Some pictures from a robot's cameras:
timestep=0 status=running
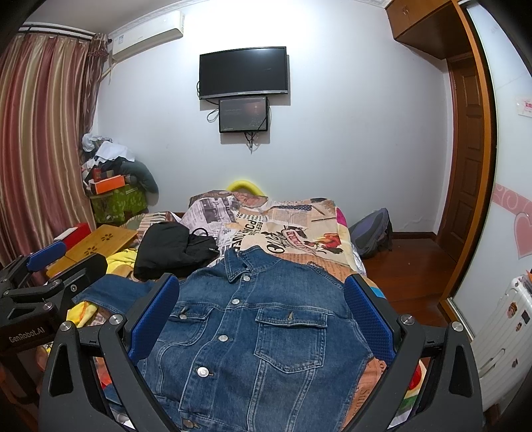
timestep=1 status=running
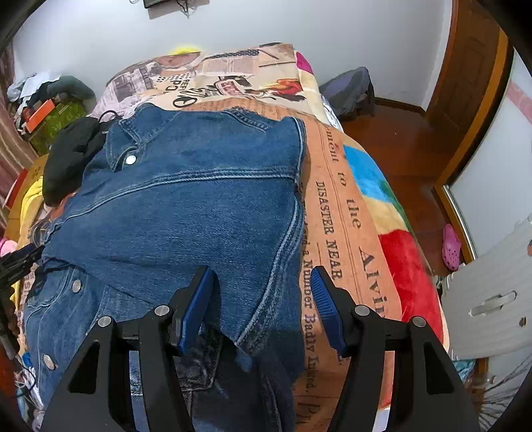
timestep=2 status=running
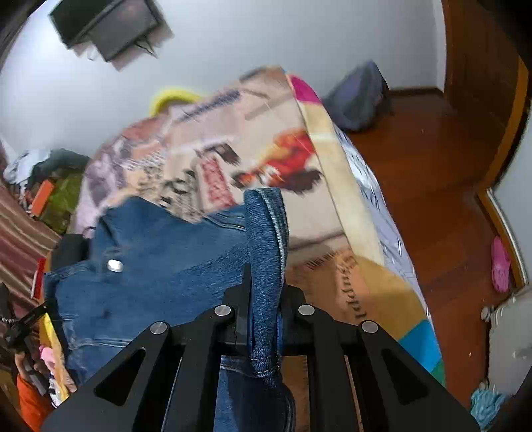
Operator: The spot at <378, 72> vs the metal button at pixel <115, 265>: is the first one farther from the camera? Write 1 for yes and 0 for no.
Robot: 1
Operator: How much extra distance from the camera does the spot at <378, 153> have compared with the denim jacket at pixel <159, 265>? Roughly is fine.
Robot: 720 mm
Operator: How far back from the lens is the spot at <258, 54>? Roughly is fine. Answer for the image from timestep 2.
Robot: 898 mm
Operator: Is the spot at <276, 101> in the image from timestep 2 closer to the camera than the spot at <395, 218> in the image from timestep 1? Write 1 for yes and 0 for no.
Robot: 0
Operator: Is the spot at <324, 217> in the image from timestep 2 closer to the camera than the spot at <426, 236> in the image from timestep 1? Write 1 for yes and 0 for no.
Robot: 1
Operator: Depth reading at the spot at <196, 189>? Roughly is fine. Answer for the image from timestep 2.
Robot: 371 mm
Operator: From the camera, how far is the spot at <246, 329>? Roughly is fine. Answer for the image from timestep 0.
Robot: 336 mm
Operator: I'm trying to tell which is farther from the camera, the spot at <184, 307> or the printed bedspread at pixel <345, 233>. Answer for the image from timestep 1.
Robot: The printed bedspread at pixel <345, 233>
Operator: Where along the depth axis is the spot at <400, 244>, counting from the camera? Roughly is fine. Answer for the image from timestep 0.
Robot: 1662 mm
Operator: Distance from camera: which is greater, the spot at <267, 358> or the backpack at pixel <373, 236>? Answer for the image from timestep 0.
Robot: The backpack at pixel <373, 236>
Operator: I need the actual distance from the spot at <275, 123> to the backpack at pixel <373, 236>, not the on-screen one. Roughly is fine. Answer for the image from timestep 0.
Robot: 1203 mm
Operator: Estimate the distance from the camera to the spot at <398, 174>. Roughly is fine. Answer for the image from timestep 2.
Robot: 825 mm
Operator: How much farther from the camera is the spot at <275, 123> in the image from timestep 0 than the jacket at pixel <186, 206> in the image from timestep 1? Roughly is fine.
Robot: 1378 mm
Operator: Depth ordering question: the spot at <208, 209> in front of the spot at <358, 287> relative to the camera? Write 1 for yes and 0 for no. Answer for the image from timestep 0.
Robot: 0
